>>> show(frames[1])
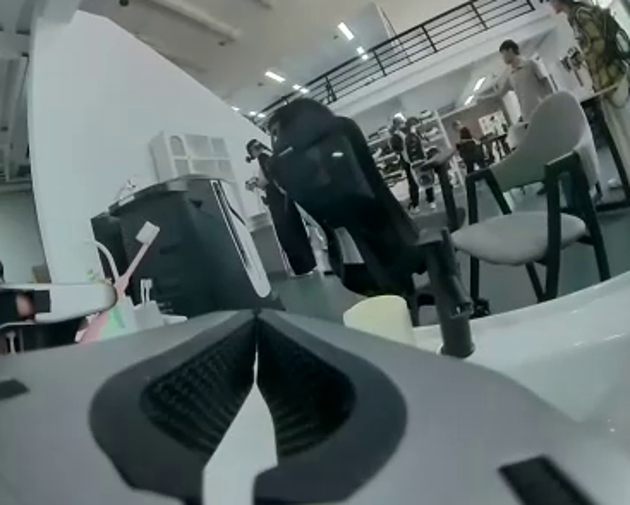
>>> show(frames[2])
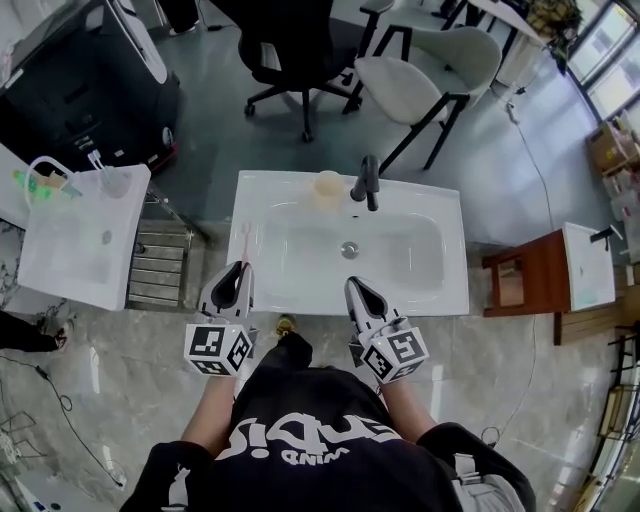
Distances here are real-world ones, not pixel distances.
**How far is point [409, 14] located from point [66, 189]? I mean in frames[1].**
The distance is about 6.60 m.

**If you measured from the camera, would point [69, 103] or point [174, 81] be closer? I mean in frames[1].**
Looks like point [69, 103].

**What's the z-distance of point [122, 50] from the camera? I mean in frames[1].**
I'd estimate 1.81 m.

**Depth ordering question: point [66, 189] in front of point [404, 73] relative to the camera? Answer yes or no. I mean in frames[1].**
yes

